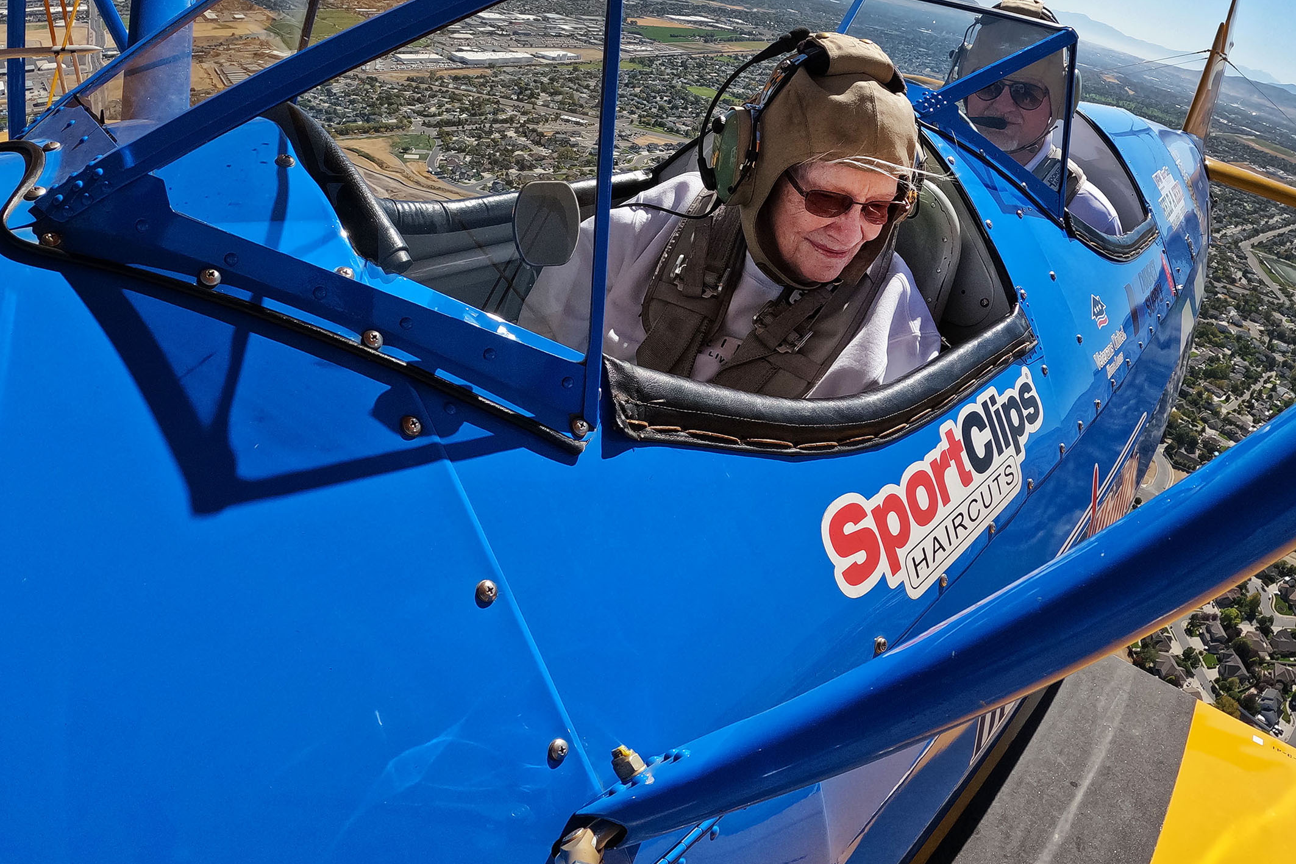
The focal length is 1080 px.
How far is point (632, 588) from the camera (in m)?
0.812
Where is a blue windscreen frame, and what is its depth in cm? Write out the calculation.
Location: (330, 295)
Endpoints: (63, 176), (612, 201)
Apparent size = sqrt((612 - 63)^2 + (201 - 176)^2) = 550 px
Physical size: about 40.3 cm
Distance from the camera = focal length * physical size / apparent size = 1080 * 40.3 / 550 = 79.1 cm
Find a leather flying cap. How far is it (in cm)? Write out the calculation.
Location: (829, 132)
Endpoints: (764, 271), (873, 42)
Apparent size = sqrt((873 - 764)^2 + (271 - 42)^2) = 254 px
Physical size: about 28.8 cm
Distance from the camera = focal length * physical size / apparent size = 1080 * 28.8 / 254 = 122.5 cm
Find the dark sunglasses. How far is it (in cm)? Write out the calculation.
Location: (845, 203)
Endpoints: (787, 183), (892, 213)
Apparent size = sqrt((892 - 787)^2 + (213 - 183)^2) = 109 px
Physical size: about 12.3 cm
Distance from the camera = focal length * physical size / apparent size = 1080 * 12.3 / 109 = 121.9 cm
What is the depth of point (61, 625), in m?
0.627
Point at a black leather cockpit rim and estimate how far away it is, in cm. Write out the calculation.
Location: (808, 415)
Endpoints: (620, 425), (1036, 342)
Apparent size = sqrt((1036 - 620)^2 + (425 - 342)^2) = 424 px
Physical size: about 38.7 cm
Distance from the camera = focal length * physical size / apparent size = 1080 * 38.7 / 424 = 98.6 cm
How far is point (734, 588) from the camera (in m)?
0.876
